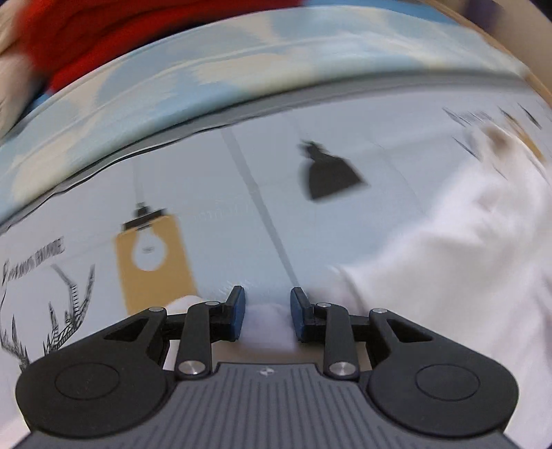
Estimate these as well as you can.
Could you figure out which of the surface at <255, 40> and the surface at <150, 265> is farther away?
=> surface at <255, 40>
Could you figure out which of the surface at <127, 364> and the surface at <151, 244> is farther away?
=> surface at <151, 244>
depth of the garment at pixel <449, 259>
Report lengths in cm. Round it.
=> 14
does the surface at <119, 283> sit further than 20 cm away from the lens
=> no
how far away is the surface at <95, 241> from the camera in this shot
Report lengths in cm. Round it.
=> 15
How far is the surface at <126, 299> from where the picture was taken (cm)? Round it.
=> 14
